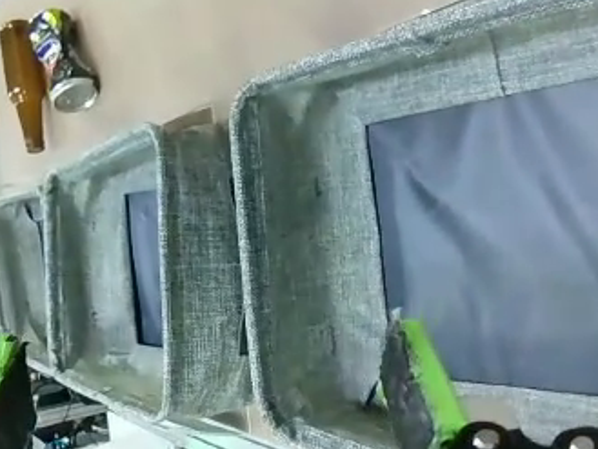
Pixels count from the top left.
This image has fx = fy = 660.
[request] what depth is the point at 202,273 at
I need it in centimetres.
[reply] Roughly 45.3 centimetres.
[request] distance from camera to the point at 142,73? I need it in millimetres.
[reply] Roughly 644 millimetres.
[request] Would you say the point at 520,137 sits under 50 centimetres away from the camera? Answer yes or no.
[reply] Yes.
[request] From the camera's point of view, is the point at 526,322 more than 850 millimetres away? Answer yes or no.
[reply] No.
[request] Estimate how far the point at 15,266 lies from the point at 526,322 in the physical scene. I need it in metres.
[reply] Roughly 0.818 metres.
